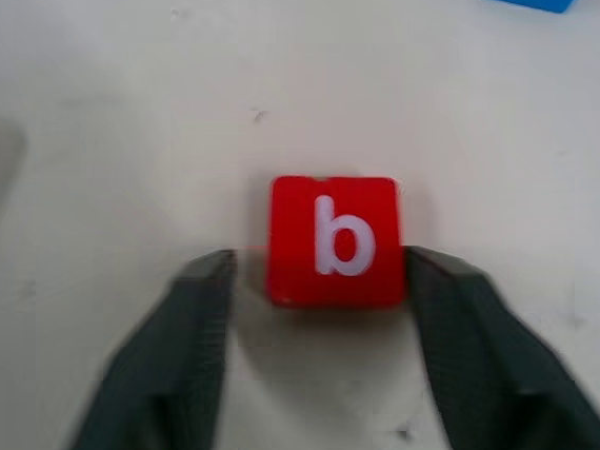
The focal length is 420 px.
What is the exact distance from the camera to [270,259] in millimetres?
98

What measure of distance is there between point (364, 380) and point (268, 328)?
0.087 feet

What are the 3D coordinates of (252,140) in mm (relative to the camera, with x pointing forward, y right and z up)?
(121, -14, 25)

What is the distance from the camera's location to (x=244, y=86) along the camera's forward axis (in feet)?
0.42

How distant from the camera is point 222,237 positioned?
111mm

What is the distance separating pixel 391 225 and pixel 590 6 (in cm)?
11.8

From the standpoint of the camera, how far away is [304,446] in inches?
3.68

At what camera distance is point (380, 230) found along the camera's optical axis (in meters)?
0.10

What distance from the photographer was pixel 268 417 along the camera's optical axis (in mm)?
95

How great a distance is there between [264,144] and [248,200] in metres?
0.02

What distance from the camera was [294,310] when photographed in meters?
0.11

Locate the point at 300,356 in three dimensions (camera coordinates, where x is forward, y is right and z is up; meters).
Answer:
(0.101, 0.000, -0.032)

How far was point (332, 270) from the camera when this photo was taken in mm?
98

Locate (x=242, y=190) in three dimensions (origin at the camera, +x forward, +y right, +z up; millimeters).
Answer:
(116, -16, 10)

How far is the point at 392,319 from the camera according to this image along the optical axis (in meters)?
0.11

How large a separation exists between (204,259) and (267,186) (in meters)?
0.04

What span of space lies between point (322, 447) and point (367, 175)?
0.07m

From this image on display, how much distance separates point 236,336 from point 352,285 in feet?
0.10
